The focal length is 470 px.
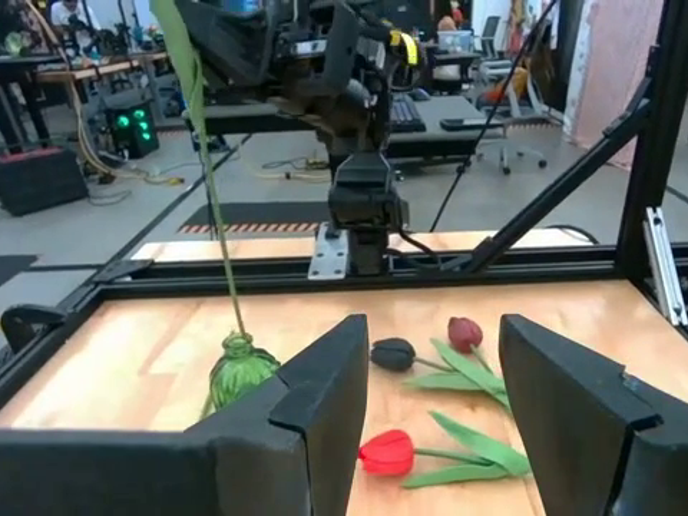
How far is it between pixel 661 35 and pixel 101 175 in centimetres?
457.0

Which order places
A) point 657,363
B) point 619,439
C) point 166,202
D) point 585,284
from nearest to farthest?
1. point 619,439
2. point 657,363
3. point 585,284
4. point 166,202

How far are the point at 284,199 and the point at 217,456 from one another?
138.06 inches

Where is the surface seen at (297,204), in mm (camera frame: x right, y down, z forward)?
(-325, -386, 3410)

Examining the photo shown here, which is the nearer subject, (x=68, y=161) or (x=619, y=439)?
(x=619, y=439)

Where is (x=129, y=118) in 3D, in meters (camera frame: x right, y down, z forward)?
(-2.124, -1.398, 4.888)

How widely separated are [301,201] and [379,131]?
2975 mm

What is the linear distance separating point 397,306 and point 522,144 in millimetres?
4372

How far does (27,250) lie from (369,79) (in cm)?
330.8

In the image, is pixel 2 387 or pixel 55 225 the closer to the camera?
pixel 2 387

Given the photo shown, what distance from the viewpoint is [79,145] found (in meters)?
4.358

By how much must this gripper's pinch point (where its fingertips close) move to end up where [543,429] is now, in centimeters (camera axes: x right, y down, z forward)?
(1.5, 1.1, -2.7)

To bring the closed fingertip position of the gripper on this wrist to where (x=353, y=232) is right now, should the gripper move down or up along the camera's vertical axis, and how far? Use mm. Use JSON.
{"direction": "up", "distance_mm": 54}

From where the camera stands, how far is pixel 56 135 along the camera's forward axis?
14.709 ft

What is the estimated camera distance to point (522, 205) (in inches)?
122.18

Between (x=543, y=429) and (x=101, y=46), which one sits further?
(x=101, y=46)

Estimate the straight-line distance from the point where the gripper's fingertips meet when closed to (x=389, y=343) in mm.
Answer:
388

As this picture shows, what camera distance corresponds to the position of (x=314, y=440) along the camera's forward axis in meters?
0.063

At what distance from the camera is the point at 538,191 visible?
3.312 m

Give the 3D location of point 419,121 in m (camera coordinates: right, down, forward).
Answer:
(0.201, -0.363, 1.220)

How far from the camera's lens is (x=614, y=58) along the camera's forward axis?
3.513 meters

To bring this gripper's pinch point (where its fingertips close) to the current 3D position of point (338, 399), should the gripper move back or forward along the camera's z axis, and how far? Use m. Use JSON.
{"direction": "back", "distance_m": 0.032}

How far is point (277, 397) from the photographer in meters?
0.069

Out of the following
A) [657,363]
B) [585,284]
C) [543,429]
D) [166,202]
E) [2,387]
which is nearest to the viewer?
[543,429]

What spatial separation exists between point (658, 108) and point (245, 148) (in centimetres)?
474.7

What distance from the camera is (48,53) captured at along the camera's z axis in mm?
4034

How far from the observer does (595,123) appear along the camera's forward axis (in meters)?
3.883
